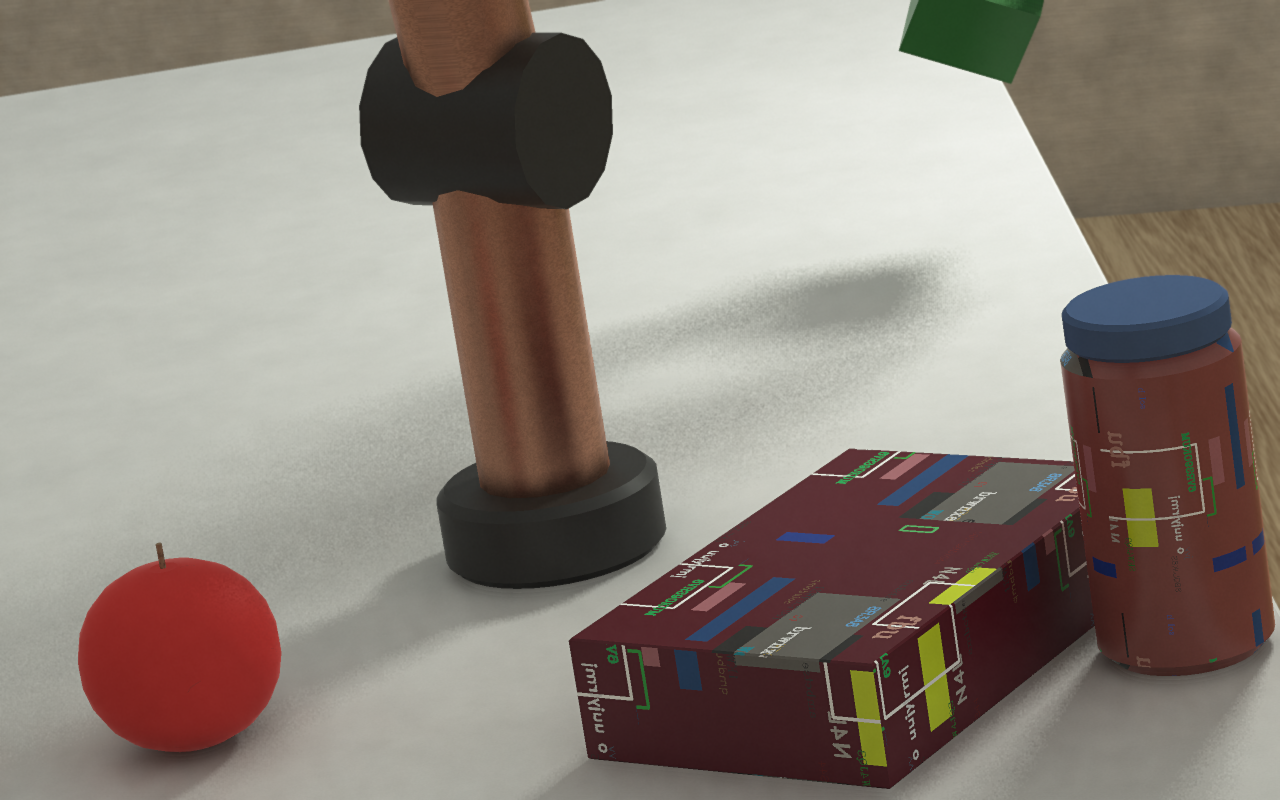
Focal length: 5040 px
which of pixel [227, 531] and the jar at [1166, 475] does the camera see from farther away Pixel [227, 531].
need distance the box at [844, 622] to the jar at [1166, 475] 0.13 meters.
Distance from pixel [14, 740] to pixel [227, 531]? 0.24 meters.
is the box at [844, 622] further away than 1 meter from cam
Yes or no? Yes.
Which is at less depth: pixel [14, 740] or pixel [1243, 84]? Pixel [14, 740].
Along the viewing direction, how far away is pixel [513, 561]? 2.13 meters.
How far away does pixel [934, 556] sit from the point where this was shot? 1.95 meters.
